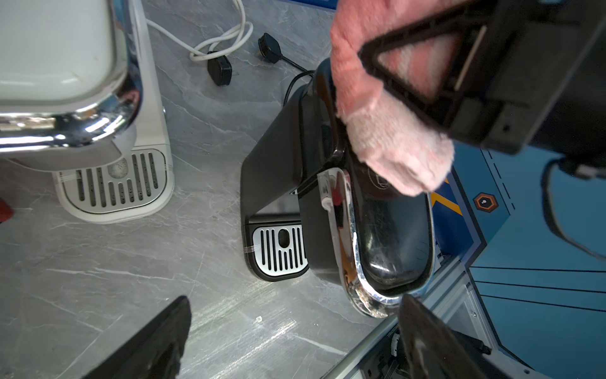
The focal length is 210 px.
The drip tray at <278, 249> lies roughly 24.5cm from the fingertips.
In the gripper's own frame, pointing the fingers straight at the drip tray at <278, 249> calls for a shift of 2.8cm left and 14.6cm down.
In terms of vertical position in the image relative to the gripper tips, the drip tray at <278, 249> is further up.
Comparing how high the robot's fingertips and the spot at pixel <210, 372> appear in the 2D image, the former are higher.
